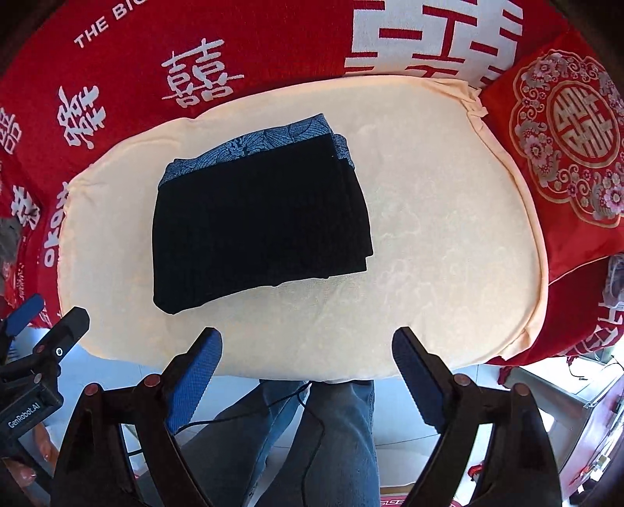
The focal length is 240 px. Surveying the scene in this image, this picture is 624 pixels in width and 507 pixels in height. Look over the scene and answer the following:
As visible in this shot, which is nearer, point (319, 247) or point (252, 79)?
point (319, 247)

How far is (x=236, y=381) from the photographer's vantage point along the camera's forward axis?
2.670 ft

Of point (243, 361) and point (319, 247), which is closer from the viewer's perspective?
point (319, 247)

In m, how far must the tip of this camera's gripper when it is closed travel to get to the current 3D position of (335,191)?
0.168

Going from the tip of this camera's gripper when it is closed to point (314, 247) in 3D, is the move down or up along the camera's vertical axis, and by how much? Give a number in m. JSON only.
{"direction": "up", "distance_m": 0.055}

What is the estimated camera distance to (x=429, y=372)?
0.075m

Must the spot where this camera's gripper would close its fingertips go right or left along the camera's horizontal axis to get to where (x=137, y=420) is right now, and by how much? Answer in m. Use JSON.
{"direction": "left", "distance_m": 0.055}

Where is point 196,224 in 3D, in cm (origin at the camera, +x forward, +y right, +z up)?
(27.5, -13.7, 5.1)

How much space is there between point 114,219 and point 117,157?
0.601 ft

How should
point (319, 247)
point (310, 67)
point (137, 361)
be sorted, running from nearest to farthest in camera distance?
point (319, 247) → point (310, 67) → point (137, 361)

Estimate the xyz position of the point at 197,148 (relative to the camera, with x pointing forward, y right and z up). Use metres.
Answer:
(0.388, -0.208, 0.226)

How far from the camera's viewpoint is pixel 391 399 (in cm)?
75.4

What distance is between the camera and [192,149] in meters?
0.390

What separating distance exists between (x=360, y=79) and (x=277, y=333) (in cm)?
45.7

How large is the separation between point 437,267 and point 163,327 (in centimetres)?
44.4

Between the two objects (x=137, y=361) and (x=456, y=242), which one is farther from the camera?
(x=137, y=361)

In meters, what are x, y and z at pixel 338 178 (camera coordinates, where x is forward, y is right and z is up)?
(0.248, 0.035, 0.094)

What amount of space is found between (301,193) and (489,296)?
30.2 cm

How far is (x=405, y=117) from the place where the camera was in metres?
0.321

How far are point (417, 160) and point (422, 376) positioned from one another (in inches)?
12.98

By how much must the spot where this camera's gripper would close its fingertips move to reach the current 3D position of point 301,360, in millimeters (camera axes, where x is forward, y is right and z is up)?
(195, -8, -98)

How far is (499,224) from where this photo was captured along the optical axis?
0.278 m

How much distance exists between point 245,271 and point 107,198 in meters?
0.453

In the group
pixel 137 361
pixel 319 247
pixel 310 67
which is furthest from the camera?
pixel 137 361

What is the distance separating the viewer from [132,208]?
0.387 metres

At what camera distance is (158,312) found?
0.359 m

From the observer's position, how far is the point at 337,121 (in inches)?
13.24
